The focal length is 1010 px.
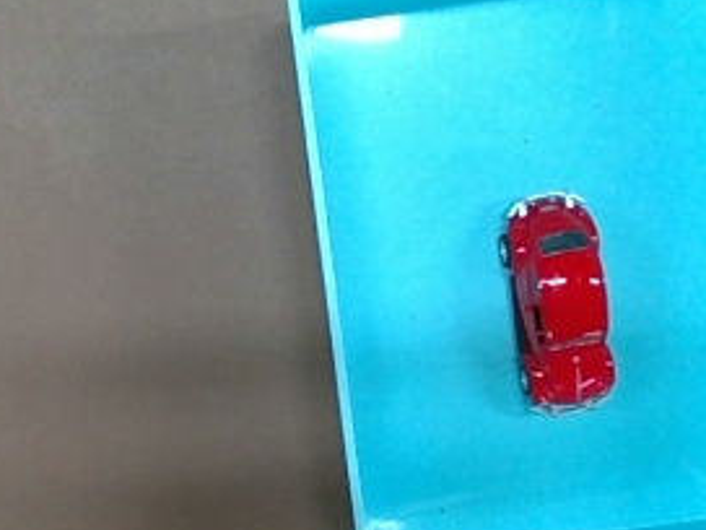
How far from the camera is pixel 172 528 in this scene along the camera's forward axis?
1.802 ft

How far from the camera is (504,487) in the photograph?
56.7cm

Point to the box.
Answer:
(323, 206)

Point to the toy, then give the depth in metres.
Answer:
(556, 305), 0.522 metres

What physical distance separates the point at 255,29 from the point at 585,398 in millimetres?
255

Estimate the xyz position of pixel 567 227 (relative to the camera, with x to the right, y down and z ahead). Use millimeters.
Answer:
(104, -17, 527)

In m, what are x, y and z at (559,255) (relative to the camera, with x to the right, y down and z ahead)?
(0.100, -0.003, 0.521)

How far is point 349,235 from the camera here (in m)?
0.54

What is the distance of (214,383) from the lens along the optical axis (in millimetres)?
543

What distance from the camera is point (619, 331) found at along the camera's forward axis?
1.855 ft

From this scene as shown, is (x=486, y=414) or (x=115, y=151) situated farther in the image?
(x=486, y=414)

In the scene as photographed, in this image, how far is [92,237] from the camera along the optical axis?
528mm

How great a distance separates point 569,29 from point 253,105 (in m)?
0.17

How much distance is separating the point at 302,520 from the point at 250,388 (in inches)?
3.22

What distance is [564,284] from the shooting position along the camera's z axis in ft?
1.71

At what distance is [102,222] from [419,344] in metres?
0.18

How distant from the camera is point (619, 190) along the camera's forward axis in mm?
558
